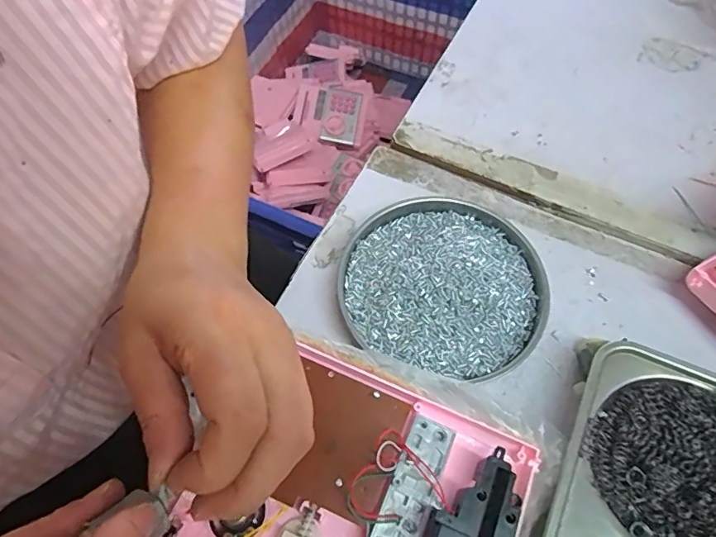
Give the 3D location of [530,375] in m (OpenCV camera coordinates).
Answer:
(0.113, 0.070, 0.324)

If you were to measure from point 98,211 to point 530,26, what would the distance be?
17.44 inches

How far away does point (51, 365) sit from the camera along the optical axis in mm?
235

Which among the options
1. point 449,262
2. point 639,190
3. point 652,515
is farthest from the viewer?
point 639,190

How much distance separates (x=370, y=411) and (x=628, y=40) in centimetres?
43.8

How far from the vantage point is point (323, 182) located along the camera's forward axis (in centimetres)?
100.5

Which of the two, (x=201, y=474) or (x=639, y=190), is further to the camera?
(x=639, y=190)

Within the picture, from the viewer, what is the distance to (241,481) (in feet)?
0.598

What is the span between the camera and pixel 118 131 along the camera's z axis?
0.236 metres

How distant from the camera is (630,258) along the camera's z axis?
14.46 inches

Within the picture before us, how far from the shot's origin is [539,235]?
0.374m

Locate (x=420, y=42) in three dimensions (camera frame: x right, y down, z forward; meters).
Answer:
(0.164, -0.594, 1.303)

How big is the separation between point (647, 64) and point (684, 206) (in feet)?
0.543

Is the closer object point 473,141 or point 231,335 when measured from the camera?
point 231,335

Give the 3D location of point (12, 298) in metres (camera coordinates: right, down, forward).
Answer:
(-0.147, 0.013, 0.212)

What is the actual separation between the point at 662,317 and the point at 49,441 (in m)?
0.392

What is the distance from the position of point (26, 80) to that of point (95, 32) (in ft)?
0.116

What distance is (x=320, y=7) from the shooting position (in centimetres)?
135.8

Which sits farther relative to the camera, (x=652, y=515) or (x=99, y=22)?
(x=652, y=515)

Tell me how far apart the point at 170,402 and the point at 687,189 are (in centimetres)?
39.7

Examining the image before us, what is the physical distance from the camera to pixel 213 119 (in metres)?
0.311

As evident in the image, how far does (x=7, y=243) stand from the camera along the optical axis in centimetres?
20.5

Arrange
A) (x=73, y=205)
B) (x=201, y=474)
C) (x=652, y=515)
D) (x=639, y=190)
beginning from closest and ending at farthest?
(x=201, y=474) < (x=73, y=205) < (x=652, y=515) < (x=639, y=190)
